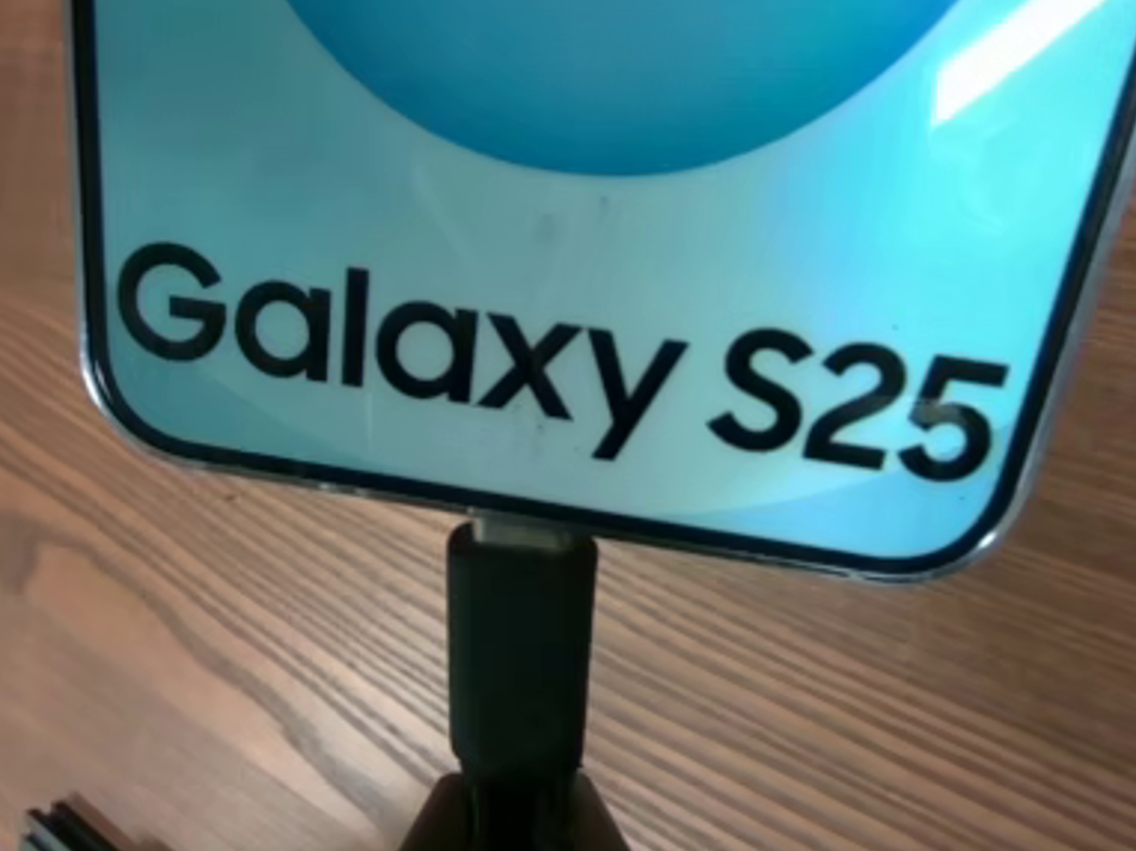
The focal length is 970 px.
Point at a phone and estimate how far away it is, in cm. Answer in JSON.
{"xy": [596, 221], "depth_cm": 6.3}
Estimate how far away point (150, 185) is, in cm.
6.8
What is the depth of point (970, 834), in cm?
26.0
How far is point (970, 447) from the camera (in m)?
0.064
